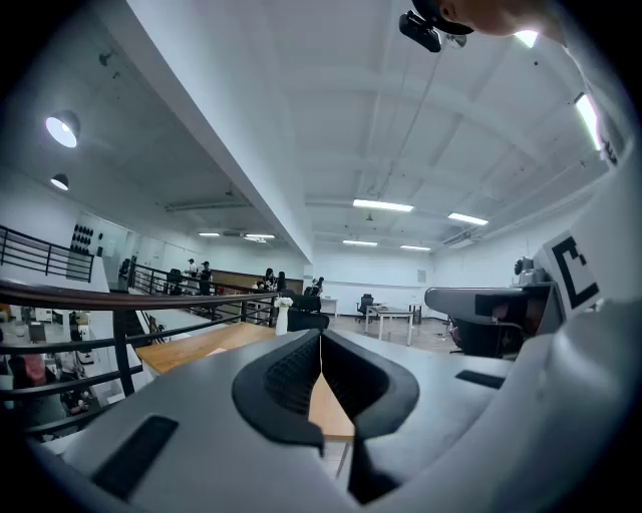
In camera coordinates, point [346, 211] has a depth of 465 cm.
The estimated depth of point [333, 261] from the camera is 658 cm.
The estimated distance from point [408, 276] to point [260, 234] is 652 cm.
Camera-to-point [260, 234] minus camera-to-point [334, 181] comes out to 211 cm.
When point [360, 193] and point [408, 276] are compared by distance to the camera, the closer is point [360, 193].
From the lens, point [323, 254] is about 666 cm away.
